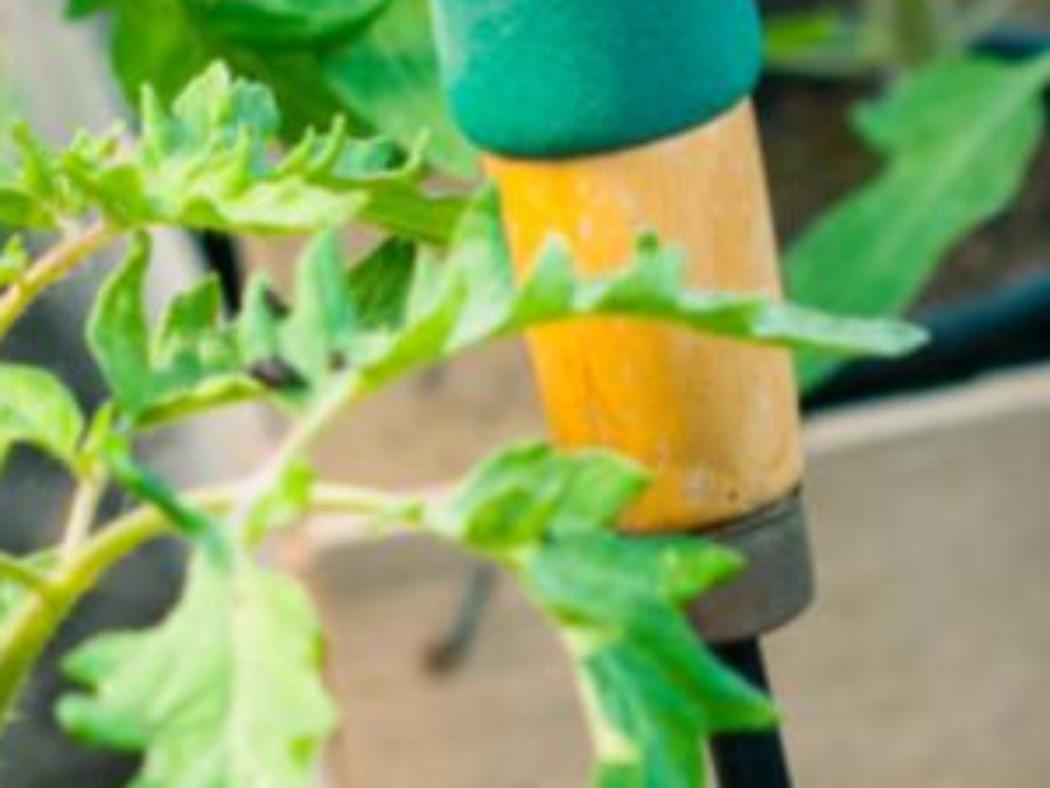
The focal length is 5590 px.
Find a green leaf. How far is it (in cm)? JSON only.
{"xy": [628, 695], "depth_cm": 46.0}
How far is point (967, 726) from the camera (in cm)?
71.3
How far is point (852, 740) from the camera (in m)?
0.713
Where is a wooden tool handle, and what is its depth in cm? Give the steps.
Pixel: (673, 372)
Edge pixels: (617, 155), (764, 625)
Size in the image = √((764 − 617)² + (625 − 155)²) = 492 px
Real size ≈ 4.5 cm
Depth = focal length × real size / size in the image = 5590 × 4.5 / 492 = 51.1 cm
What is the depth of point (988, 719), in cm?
71.3
